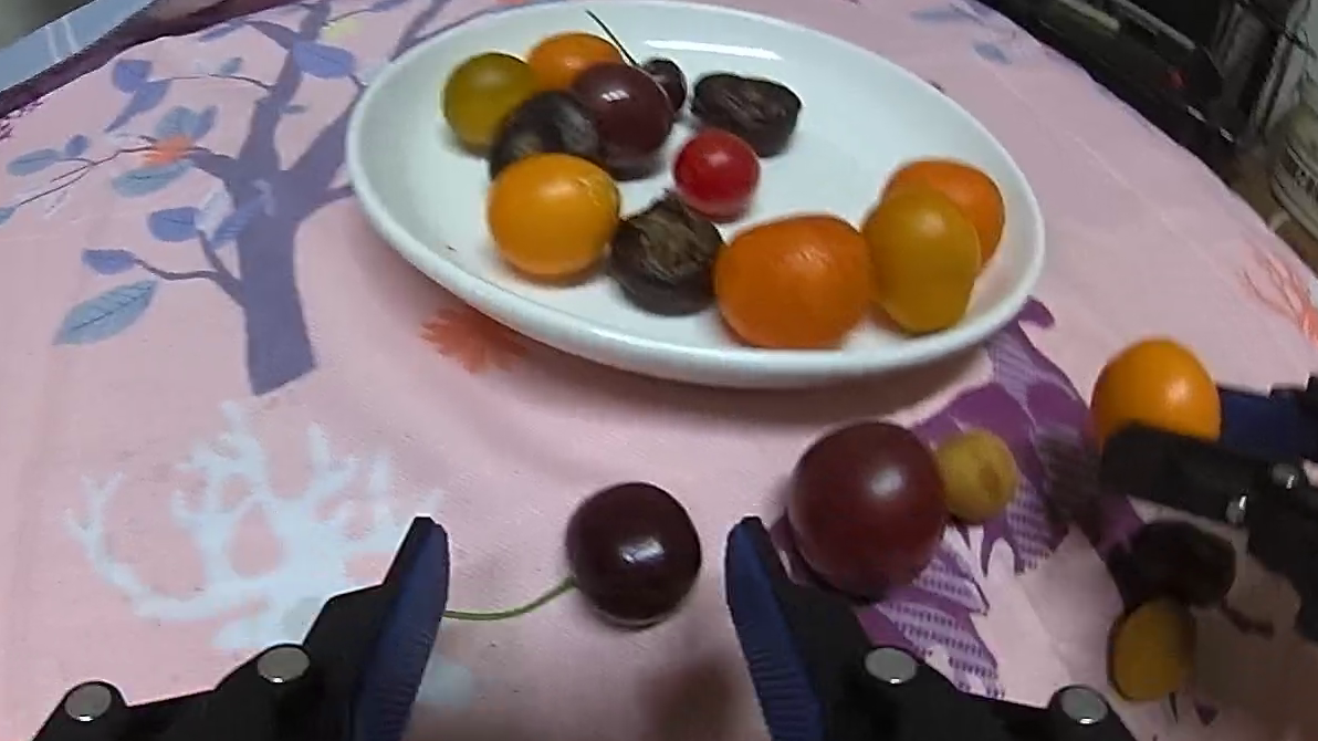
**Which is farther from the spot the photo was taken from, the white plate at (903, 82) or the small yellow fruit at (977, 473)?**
the white plate

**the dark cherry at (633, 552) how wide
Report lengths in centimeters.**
2.7 cm

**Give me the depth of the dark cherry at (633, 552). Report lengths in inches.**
5.1 in

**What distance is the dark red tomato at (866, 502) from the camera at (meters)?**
0.131 m

